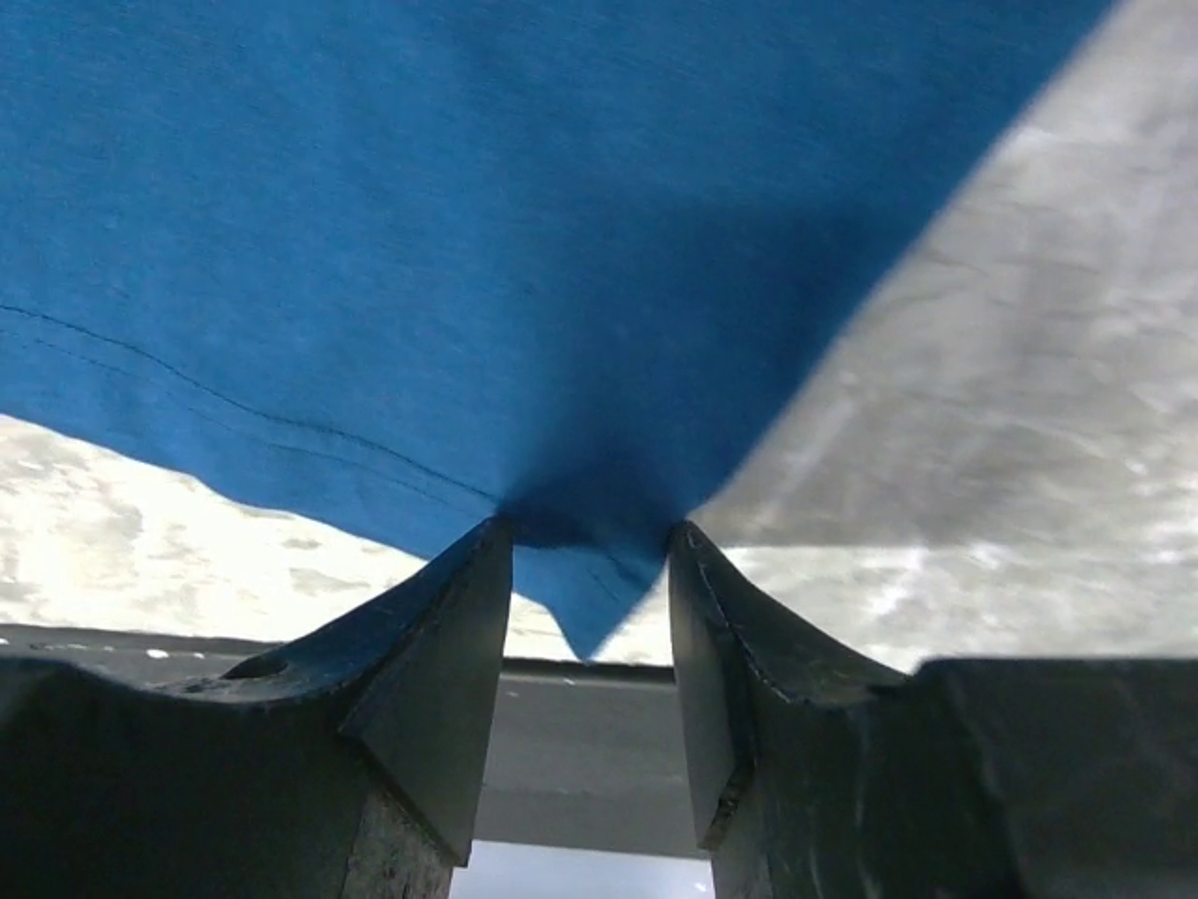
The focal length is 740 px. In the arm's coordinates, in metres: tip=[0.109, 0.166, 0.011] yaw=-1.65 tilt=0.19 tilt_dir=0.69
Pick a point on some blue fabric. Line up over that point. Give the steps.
Blue fabric: at (397, 270)
Spot straight below the gripper: (590, 526)
Error right in the picture ≈ -0.029 m
Error up in the picture ≈ 0.057 m
Picture right, in the arm's axes = (cos(yaw), sin(yaw)) = (cos(-1.65), sin(-1.65)) = (-0.079, -0.997)
Picture up, in the arm's axes = (-sin(yaw), cos(yaw)) = (0.997, -0.079)
Move = error right × picture right + error up × picture up = -0.029 × (-0.079, -0.997) + 0.057 × (0.997, -0.079) = (0.059, 0.024) m
Goal = tip + move = (0.109, 0.166) + (0.059, 0.024) = (0.168, 0.190) m
Distance to move = √(0.059² + 0.024²) = 0.064 m
Lined up to begin with (within 0.02 m)? 0.064 ≥ 0.02, so no
